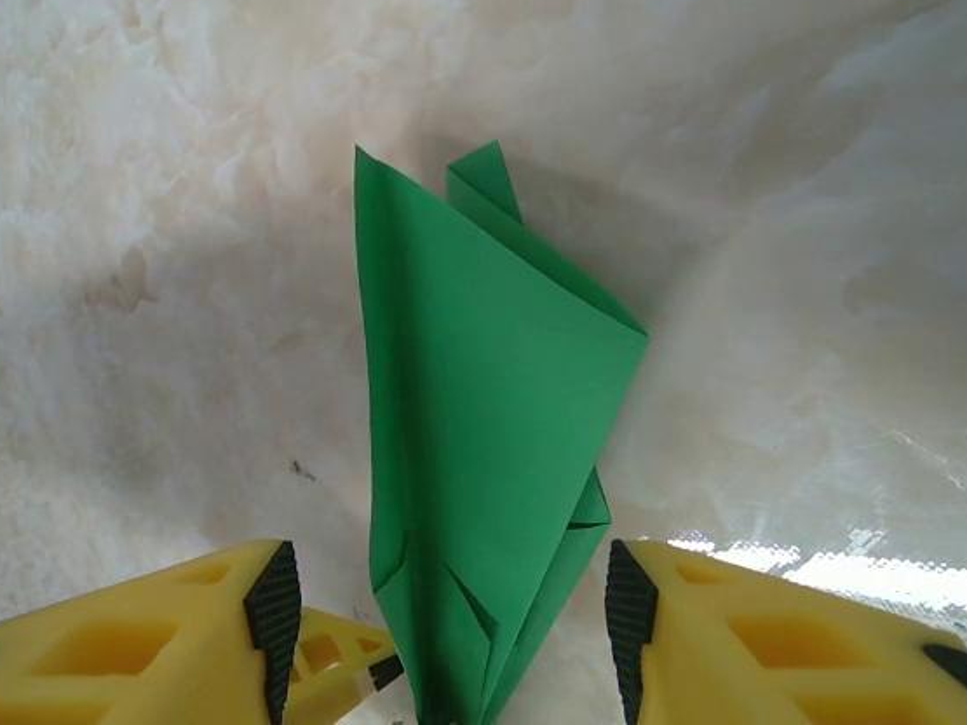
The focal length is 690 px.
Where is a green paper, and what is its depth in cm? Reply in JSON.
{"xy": [506, 358], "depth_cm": 16.8}
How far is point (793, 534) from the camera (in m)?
0.136
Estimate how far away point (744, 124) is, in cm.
12.8
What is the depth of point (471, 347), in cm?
17.4
